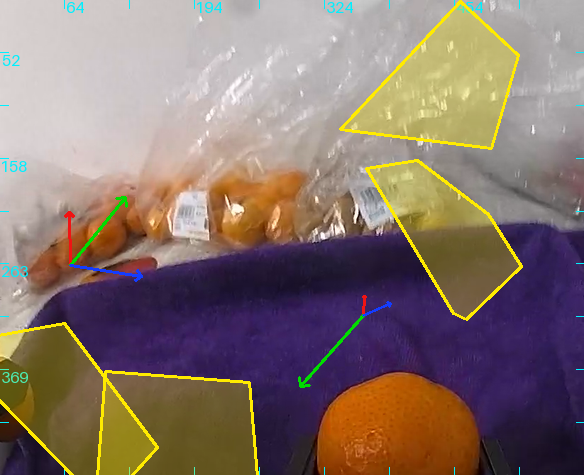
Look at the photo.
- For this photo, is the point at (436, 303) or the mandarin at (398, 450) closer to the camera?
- the mandarin at (398, 450)
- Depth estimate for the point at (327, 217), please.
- 11.1 inches
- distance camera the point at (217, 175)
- 13.6 inches
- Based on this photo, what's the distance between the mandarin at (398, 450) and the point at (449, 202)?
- 7.4 inches
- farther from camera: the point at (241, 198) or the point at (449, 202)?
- the point at (241, 198)
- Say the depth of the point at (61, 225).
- 14.1 inches
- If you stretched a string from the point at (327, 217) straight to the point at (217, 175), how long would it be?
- 4.3 inches
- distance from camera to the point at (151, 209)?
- 15.5 inches
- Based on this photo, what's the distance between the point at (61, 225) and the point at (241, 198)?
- 6.9 inches
